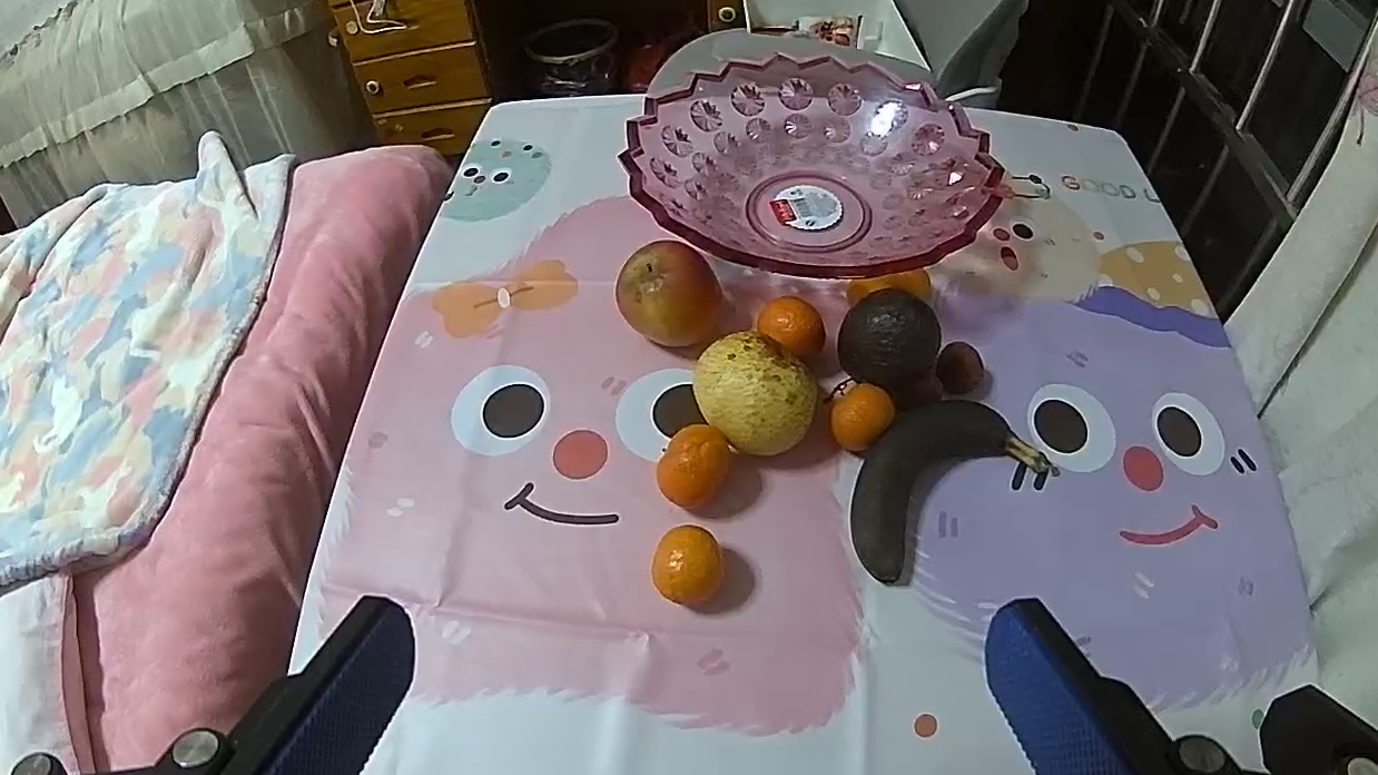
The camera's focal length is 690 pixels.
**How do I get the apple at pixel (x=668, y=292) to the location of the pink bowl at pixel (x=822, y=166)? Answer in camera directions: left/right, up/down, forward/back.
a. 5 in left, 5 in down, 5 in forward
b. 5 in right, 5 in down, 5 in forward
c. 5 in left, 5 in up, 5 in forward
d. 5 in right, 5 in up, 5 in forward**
d

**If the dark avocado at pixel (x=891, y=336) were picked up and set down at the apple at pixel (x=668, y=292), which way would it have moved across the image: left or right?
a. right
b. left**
b

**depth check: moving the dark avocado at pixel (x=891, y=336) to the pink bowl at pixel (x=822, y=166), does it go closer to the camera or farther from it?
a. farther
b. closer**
a

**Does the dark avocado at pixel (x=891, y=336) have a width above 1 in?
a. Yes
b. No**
a

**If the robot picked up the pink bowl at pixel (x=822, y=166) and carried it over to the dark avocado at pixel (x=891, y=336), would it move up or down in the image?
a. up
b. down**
b

